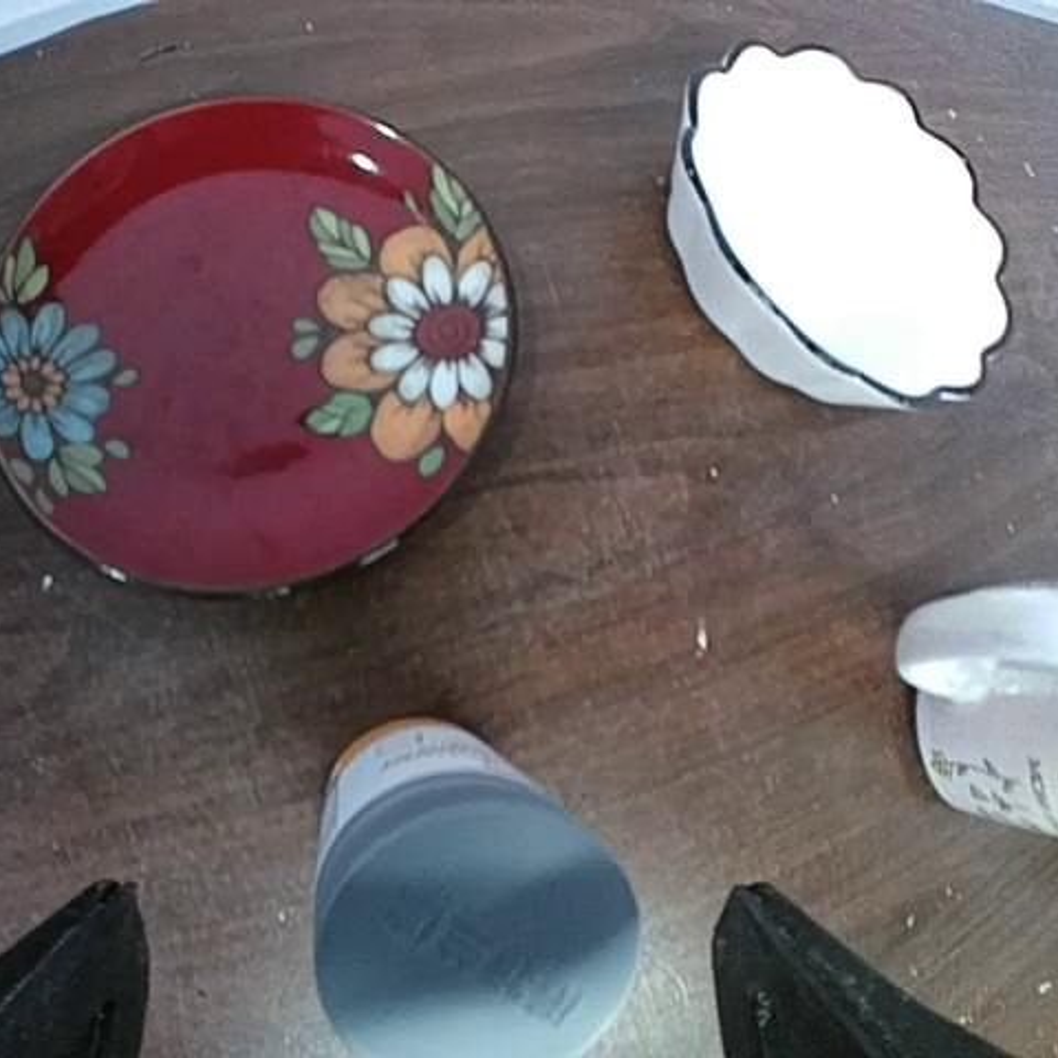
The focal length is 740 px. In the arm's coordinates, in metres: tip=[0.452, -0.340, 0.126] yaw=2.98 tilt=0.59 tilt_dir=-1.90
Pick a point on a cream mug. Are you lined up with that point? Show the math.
Cream mug: at (1001, 710)
Spot straight below the gripper: (428, 921)
Gap right in the image: about 0.185 m
Gap up in the image: about 0.018 m
Image right, in the arm's axes = (cos(yaw), sin(yaw)) = (cos(2.98), sin(2.98)) = (-0.987, 0.161)
Image up, in the arm's axes = (-sin(yaw), cos(yaw)) = (-0.161, -0.987)
Move = gap right * image right + gap up * image up = 0.185 * (-0.987, 0.161) + 0.018 * (-0.161, -0.987) = (-0.185, 0.012) m
Goal = tip + move = (0.452, -0.340) + (-0.185, 0.012) = (0.267, -0.328) m
Length of the move = sqrt((-0.185)^2 + 0.012^2) = 0.185 m
Lined up (within 0.02 m)? 0.185 >= 0.02, so no
